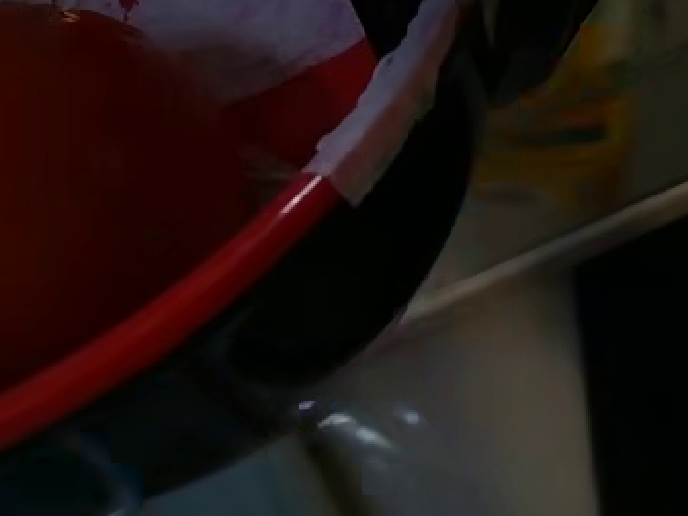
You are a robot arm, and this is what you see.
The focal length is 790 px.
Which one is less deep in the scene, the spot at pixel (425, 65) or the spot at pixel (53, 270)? The spot at pixel (425, 65).
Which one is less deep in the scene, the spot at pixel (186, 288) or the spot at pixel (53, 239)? The spot at pixel (186, 288).
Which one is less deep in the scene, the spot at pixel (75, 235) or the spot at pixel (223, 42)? The spot at pixel (75, 235).
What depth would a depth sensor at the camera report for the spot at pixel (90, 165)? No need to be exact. 88 millimeters.
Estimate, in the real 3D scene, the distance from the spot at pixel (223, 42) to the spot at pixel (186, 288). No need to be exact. 77 millimeters.
